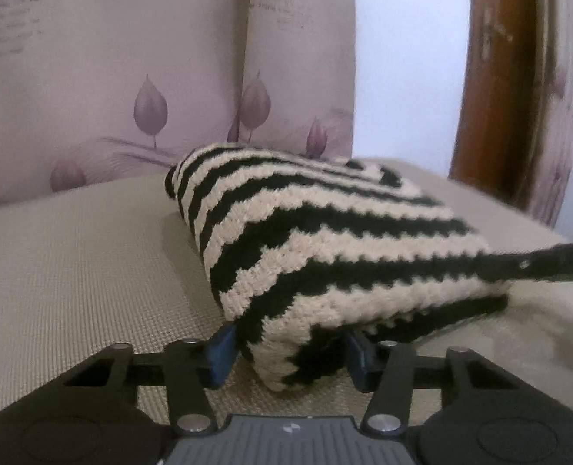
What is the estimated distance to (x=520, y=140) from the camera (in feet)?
2.92

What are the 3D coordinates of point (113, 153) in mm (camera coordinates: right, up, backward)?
(-245, 114, -403)

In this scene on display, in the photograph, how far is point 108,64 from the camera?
34.4 centimetres

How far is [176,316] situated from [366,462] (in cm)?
18.1

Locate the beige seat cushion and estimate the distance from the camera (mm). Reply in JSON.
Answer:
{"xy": [55, 288], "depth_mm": 204}

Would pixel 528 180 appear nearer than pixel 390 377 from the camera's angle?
No

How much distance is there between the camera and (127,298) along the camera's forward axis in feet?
0.69

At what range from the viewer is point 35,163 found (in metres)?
0.33

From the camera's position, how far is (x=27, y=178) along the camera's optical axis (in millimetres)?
330

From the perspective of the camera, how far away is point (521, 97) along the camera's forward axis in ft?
2.68

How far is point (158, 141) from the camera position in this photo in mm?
435

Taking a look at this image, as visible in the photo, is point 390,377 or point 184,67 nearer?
point 390,377

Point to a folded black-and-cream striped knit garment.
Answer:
[338, 244]

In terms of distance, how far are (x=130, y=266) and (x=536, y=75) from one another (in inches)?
49.13

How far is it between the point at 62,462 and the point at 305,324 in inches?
3.88

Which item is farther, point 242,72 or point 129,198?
point 242,72

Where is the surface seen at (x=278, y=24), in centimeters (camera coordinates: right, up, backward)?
(-1.3, 30.6, -40.4)

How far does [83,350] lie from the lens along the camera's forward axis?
0.16m

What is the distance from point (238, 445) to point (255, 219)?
0.367ft
